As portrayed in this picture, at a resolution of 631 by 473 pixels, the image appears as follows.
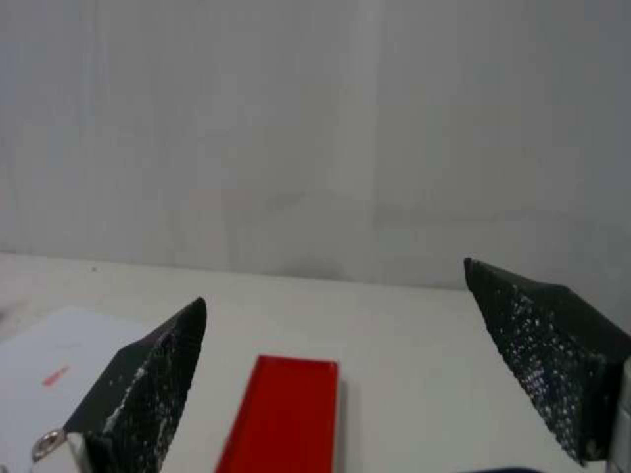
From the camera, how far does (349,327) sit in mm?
391

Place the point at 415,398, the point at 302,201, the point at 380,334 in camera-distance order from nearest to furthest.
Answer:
1. the point at 415,398
2. the point at 380,334
3. the point at 302,201

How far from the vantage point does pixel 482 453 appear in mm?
254

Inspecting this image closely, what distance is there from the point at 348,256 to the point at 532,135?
0.881 feet

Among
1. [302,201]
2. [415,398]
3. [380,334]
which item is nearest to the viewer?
[415,398]

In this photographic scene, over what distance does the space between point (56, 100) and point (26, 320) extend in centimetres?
25.4

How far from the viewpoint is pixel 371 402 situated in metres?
0.296

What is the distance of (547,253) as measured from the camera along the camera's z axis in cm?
43.7

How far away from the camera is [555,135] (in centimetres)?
40.2

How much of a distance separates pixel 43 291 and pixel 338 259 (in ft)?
1.409

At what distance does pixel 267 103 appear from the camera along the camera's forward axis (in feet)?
1.445

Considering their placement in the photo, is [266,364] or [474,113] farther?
[474,113]

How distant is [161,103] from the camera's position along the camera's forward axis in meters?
0.460

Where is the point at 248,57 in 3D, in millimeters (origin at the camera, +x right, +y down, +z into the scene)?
(-91, -184, 429)

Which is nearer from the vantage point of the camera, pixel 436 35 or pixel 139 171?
pixel 436 35

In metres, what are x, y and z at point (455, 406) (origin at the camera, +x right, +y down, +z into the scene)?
(0.129, 0.116, 0.292)

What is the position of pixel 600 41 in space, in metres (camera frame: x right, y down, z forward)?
(0.335, -0.175, 0.372)

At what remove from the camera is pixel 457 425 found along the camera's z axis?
0.276m

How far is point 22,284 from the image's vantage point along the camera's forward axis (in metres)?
0.469

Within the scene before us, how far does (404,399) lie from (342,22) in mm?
341

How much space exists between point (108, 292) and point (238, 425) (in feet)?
1.032

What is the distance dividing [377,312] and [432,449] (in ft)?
0.566
